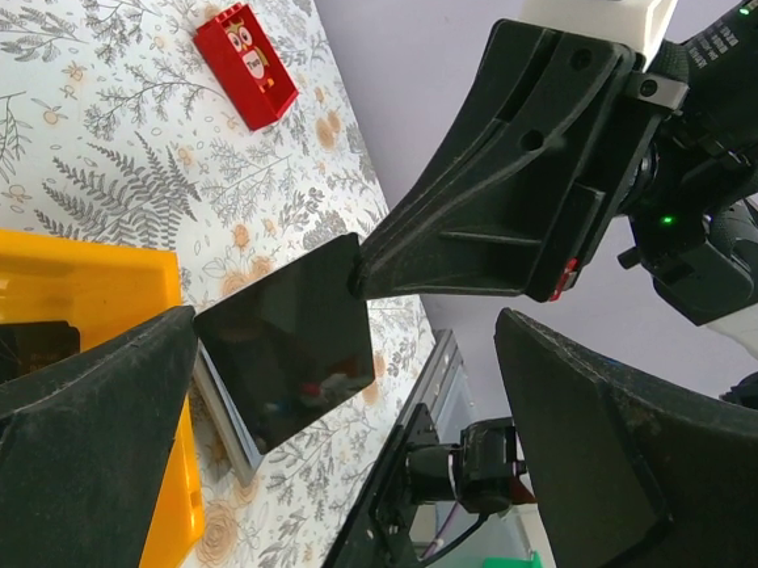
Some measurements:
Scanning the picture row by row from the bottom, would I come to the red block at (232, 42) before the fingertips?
no
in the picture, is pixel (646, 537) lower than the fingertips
yes
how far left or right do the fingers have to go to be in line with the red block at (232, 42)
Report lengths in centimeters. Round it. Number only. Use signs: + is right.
-10
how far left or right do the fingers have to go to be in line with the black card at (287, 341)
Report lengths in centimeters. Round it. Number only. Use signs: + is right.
-2
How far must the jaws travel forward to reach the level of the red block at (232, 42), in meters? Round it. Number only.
0.35
